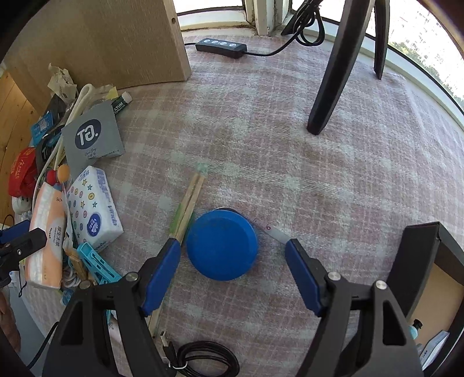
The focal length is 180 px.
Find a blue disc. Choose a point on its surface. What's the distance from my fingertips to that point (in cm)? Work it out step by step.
Where the fingertips would meet: pixel (234, 242), depth ≈ 12.9 cm
Blue disc: pixel (221, 240), depth ≈ 11.5 cm
Forward = object depth − fingertip depth = 11.5 − 12.9 = -1.4 cm
Right of the fingertips ≈ -0.9 cm
Down from the fingertips ≈ -0.5 cm
Total distance = √(forward² + right² + down²) = √((-1.4)² + (-0.9)² + (-0.5)²) = 1.7 cm
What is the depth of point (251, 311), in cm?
11.5
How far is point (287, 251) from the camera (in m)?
0.111
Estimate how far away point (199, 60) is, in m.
0.171
